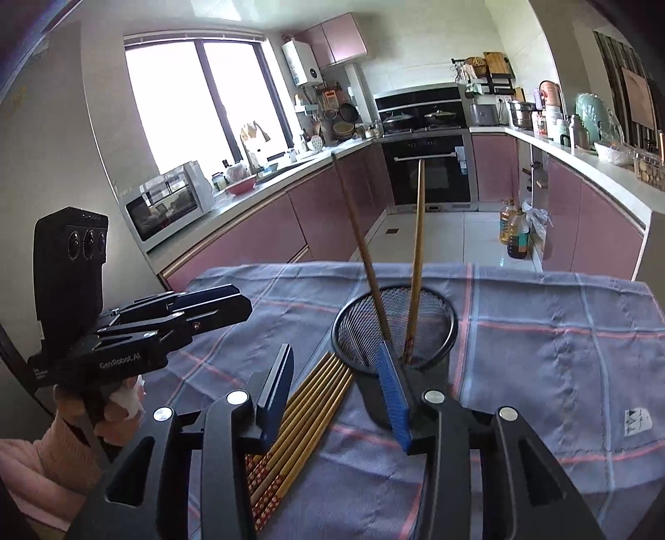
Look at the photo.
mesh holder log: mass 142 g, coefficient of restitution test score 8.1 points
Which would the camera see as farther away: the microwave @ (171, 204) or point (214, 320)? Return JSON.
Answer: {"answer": "microwave @ (171, 204)"}
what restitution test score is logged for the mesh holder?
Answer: The logged score is 8.1 points.
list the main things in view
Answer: Chopsticks, a black mesh cup, a plaid cloth, black grippers, a hand, a microwave, an oven, pans, bottles, cabinets and a window.
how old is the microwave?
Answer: can't tell from a photo
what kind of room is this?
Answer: It's a kitchen.
